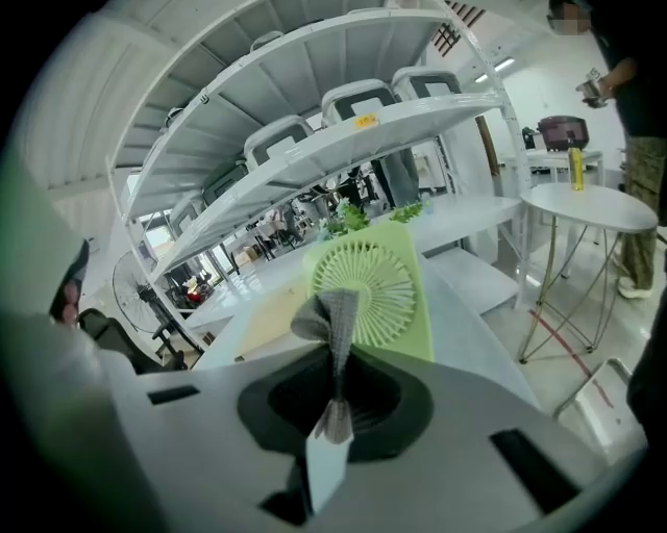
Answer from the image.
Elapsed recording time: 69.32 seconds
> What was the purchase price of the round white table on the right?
The photo cannot show this.
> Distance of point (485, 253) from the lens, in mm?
945
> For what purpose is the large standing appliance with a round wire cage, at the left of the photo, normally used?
Circulating air to cool people
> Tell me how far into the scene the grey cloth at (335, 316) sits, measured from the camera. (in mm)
96
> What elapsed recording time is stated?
The stated elapsed recording time is 69.32 seconds.
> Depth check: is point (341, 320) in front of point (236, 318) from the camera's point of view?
Yes.
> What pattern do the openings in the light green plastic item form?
Slots radiating from the centre
